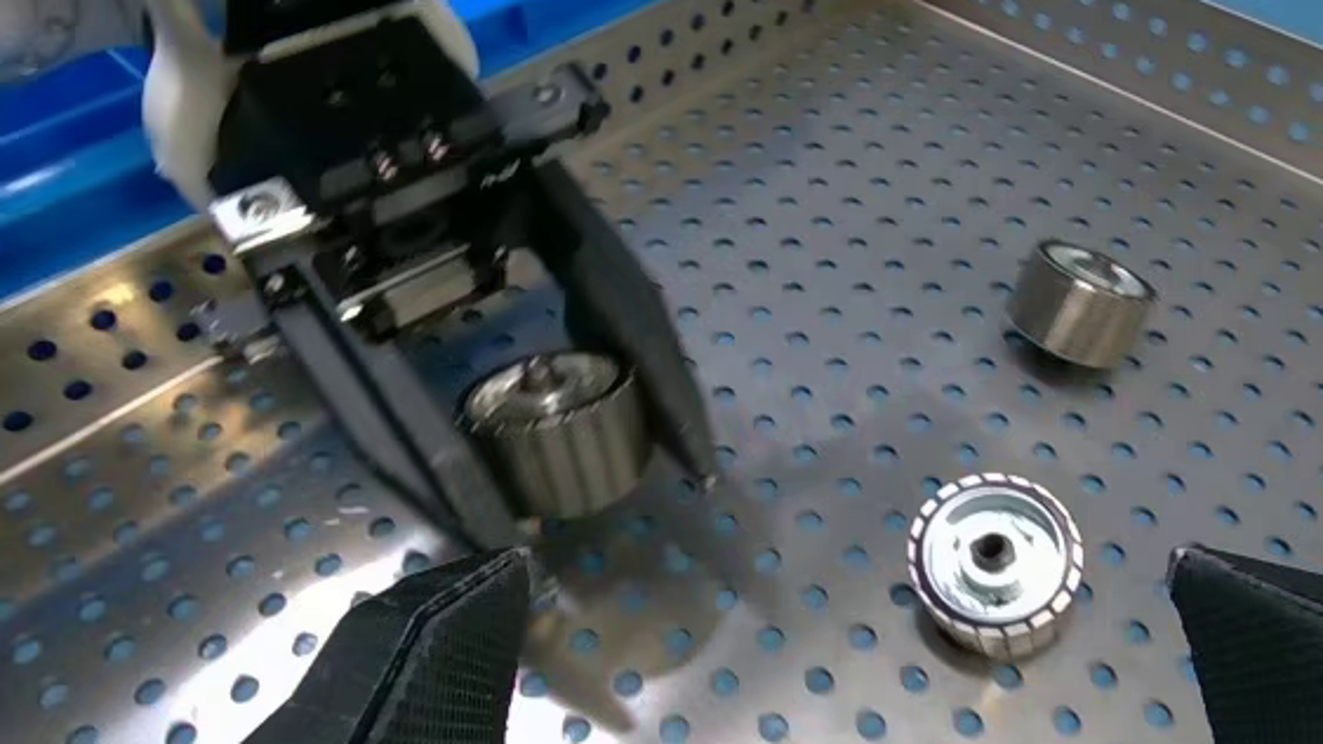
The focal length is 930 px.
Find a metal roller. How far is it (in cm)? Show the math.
Pixel: (1079, 307)
Opposite edges: (1021, 276), (1135, 333)
Size in pixels = sqrt((1135 - 1021)^2 + (333 - 276)^2) = 127 px
Actual size: about 3.5 cm
Distance from the camera = focal length * actual size / size in pixels = 930 * 3.5 / 127 = 25.6 cm
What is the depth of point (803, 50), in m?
0.371
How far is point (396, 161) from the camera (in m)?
0.172
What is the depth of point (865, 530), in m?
0.238
